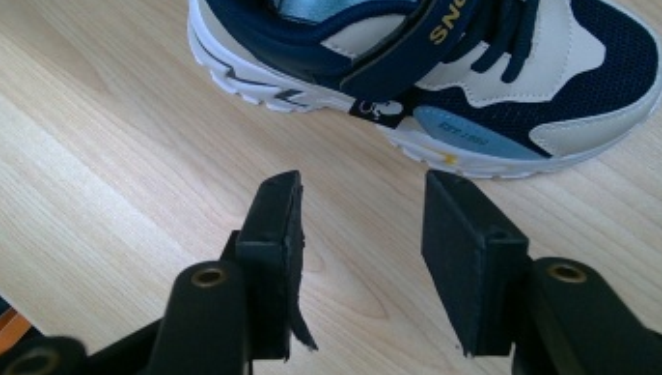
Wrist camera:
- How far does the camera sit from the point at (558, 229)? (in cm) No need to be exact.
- about 21 centimetres
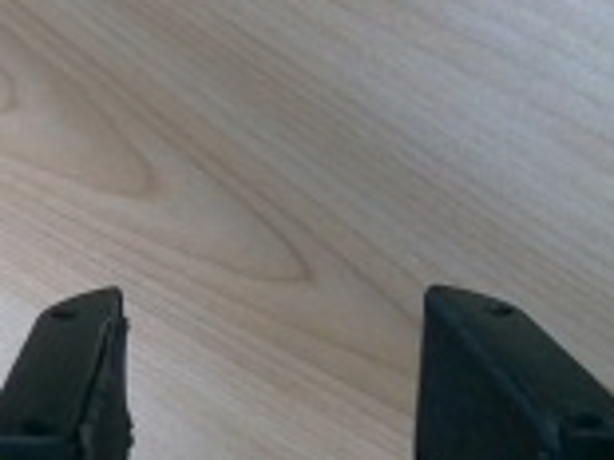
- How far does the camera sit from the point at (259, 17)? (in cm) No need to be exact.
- about 19 centimetres
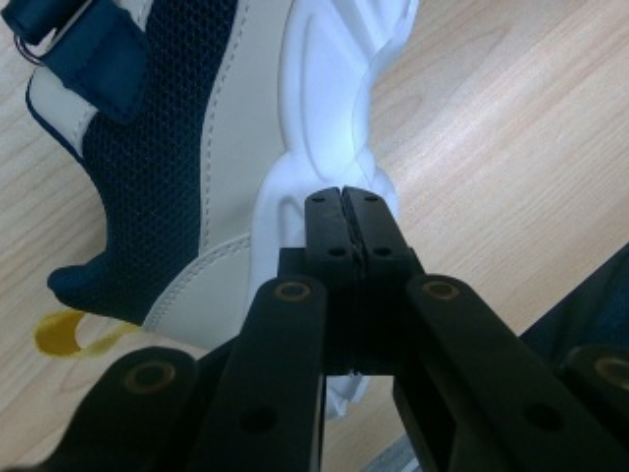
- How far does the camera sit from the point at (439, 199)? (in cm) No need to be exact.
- about 20 centimetres
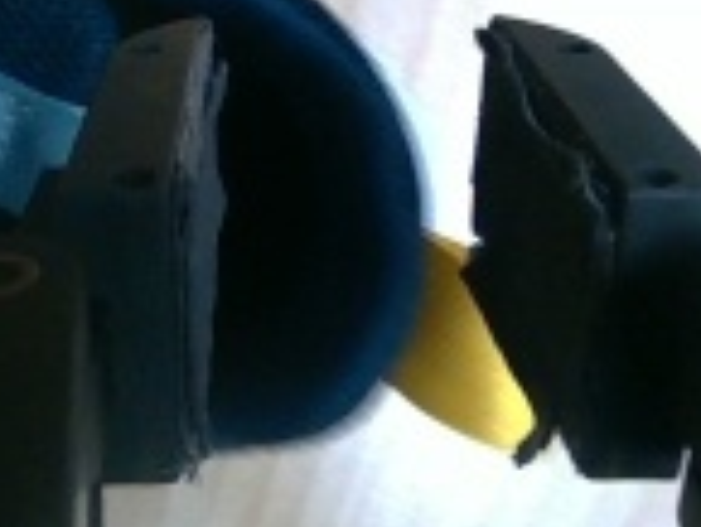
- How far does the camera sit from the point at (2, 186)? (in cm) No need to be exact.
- about 16 centimetres
